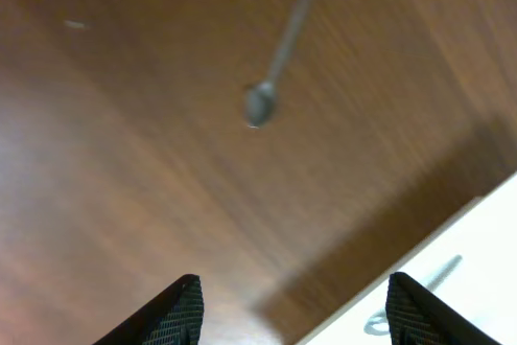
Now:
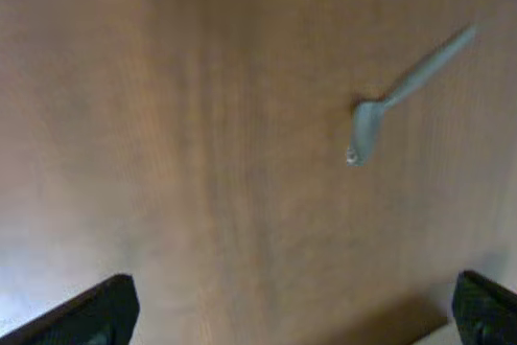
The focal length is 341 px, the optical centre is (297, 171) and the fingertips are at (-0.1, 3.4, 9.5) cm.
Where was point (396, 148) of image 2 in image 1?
[298, 99]
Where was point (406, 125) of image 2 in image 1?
[296, 82]
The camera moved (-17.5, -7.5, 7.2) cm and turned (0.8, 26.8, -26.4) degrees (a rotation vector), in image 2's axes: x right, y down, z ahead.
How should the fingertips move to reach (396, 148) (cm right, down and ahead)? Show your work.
In image 1: (298, 99)
Lens distortion: small
With the camera's turn undone = (298, 99) rotated by (-0.8, -26.8, 26.4) degrees = (169, 68)
Shift in x = 169 - 396 = -227 px
Pixels from centre = 169 - 297 = -128 px
Depth = (focal length * move right - pixels from centre * move ahead) / shift = (341 * (-17.5) - (-128) * 7.2) / (-227) = (-5967.5 - (-921.6)) / (-227) = -5045.9 / (-227) = 22.2 cm
Right of the camera = (x - centre x) * depth / focal length = (396 - 297) * 22.2 / 341 = 6.4 cm
Down from the camera = (y - centre y) * depth / focal length = (148 - 171) * 22.2 / 341 = -1.5 cm
Offset = (right, down, depth) - fingertips = (6.4, -1.5, 22.2) - (-0.1, 3.4, 9.5) = (6.5, -4.9, 12.7) cm
Is that point where the fingertips would close? no
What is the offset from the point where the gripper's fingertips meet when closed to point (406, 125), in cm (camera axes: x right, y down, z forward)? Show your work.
In image 1: (296, 82)
Lens distortion: small
With the camera's turn undone = (296, 82) rotated by (-0.8, -26.8, 26.4) degrees = (175, 50)
Shift in x = 175 - 406 = -231 px
Pixels from centre = 175 - 297 = -122 px
Depth = (focal length * move right - pixels from centre * move ahead) / shift = (341 * (-17.5) - (-122) * 7.2) / (-231) = (-5967.5 - (-878.4)) / (-231) = -5089.1 / (-231) = 22.0 cm
Right of the camera = (x - centre x) * depth / focal length = (406 - 297) * 22.0 / 341 = 7.0 cm
Down from the camera = (y - centre y) * depth / focal length = (125 - 171) * 22.0 / 341 = -3.0 cm
Offset = (right, down, depth) - fingertips = (7.0, -3.0, 22.0) - (-0.1, 3.4, 9.5) = (7.1, -6.4, 12.5) cm
Is that point where the fingertips would close? no
